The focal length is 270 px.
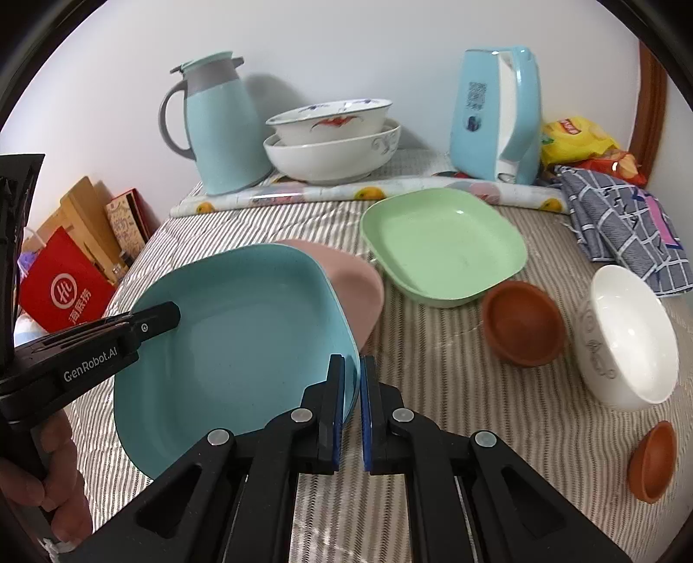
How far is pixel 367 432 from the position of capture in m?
0.074

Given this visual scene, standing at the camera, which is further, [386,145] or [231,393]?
[386,145]

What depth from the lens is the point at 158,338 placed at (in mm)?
148

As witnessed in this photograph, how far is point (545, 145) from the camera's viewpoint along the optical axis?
29.1 centimetres

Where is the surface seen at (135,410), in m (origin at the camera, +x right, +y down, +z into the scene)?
(-0.130, 0.070, 0.110)

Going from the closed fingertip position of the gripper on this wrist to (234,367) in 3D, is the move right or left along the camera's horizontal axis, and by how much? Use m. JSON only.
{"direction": "left", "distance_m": 0.073}

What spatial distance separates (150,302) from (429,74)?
494mm

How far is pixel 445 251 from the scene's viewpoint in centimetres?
25.0

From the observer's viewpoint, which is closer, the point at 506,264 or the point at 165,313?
the point at 165,313

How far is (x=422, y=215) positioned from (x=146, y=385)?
0.299 m

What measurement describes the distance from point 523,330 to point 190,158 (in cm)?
49.3

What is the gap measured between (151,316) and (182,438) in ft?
0.252

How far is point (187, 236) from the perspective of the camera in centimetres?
33.0

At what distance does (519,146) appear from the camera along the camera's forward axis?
230 millimetres

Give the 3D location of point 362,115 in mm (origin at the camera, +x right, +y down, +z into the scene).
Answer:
(13, -212, 264)

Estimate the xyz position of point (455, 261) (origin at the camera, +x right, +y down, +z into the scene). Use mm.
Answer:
(101, -32, 242)

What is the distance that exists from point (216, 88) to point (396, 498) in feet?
1.635

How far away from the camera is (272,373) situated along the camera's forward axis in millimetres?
143

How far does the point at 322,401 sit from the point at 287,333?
76mm

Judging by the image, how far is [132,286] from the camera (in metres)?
0.283

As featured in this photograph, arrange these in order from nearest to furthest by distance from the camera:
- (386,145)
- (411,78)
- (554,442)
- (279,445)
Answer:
(279,445) < (554,442) < (386,145) < (411,78)

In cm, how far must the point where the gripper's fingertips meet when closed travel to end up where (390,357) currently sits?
6.8

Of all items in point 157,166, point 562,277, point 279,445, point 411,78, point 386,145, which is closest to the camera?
point 279,445

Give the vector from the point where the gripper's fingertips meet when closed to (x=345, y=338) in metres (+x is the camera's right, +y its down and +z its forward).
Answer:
(-0.004, -0.015, -0.002)

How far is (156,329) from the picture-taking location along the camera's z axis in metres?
0.133

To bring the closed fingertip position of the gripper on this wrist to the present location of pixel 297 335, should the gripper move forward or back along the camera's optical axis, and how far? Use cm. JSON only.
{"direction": "forward", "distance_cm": 2.1}

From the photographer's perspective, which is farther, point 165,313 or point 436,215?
point 436,215
